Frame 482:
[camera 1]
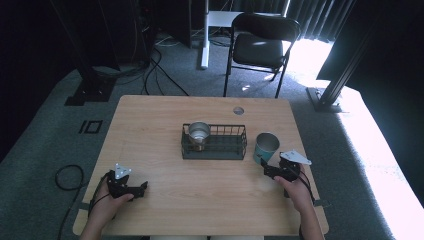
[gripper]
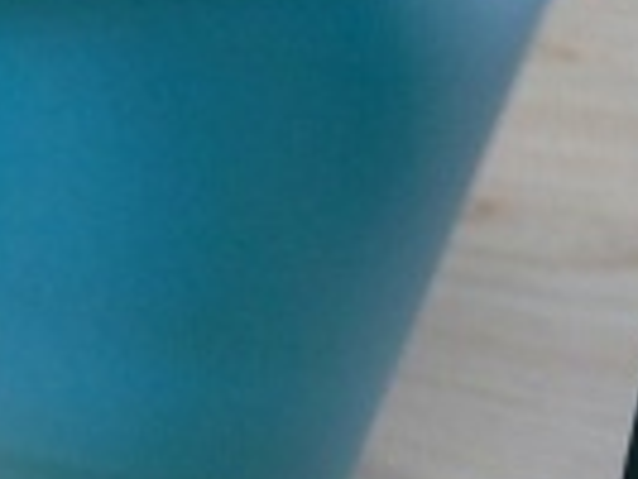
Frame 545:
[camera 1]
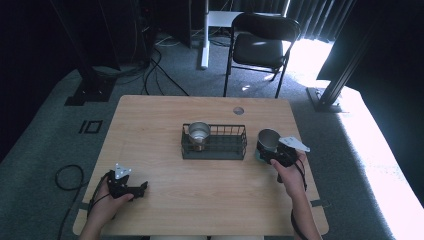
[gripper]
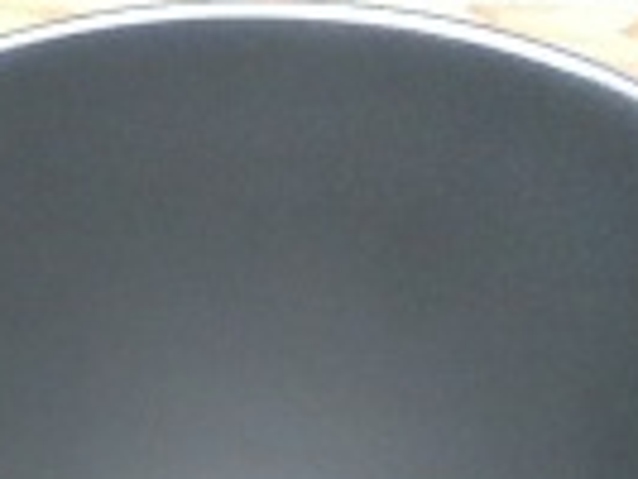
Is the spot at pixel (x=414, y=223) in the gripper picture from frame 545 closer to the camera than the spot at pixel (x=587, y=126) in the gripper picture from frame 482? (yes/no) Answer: Yes
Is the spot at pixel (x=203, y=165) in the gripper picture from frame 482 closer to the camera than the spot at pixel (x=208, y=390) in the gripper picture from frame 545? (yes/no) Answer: Yes
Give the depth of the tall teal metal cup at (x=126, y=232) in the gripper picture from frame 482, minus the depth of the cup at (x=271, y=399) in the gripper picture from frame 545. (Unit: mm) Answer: -55
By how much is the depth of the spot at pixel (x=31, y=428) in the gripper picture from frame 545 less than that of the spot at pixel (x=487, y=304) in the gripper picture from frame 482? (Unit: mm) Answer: 78
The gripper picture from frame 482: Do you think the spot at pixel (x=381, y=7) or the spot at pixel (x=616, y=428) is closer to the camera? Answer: spot at pixel (x=381, y=7)
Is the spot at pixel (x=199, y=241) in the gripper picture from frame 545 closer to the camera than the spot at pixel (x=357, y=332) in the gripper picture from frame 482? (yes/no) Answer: No
